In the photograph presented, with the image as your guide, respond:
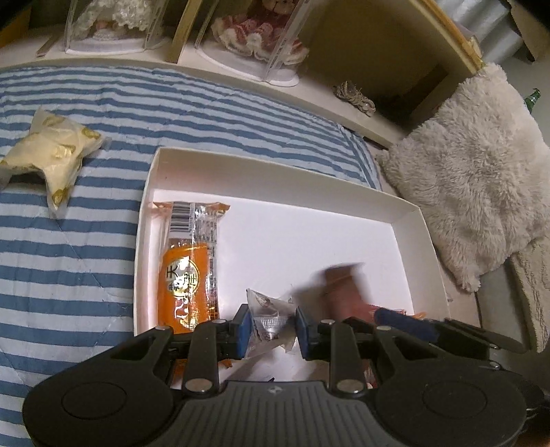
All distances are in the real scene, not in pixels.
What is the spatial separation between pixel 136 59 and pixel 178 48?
60mm

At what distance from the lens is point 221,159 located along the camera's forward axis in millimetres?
190

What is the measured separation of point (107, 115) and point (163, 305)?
203 mm

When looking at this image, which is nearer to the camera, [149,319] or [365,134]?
[149,319]

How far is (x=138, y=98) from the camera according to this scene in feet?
0.724

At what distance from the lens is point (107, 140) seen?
185 millimetres

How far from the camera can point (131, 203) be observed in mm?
185

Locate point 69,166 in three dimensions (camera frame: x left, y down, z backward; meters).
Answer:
(0.159, -0.066, -0.144)

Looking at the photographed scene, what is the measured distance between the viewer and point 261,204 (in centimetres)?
24.7

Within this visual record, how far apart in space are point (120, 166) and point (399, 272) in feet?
1.125

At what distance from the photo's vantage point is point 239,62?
1.027 feet

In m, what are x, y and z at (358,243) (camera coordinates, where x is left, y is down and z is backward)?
(-0.098, -0.008, -0.291)

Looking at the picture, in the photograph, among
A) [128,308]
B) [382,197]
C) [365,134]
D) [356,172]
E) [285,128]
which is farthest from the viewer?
[365,134]

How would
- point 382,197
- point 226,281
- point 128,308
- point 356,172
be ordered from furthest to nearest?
point 356,172, point 382,197, point 226,281, point 128,308

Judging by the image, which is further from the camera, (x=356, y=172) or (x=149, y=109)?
(x=356, y=172)

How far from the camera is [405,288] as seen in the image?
30.8 cm

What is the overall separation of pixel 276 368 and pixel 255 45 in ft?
1.363

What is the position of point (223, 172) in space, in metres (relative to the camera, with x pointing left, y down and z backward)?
(0.042, -0.065, -0.205)

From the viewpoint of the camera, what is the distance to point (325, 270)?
0.251 metres

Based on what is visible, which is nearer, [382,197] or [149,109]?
[149,109]

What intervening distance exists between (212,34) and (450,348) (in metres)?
0.502

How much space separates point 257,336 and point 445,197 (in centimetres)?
40.9

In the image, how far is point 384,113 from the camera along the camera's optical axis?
0.571m
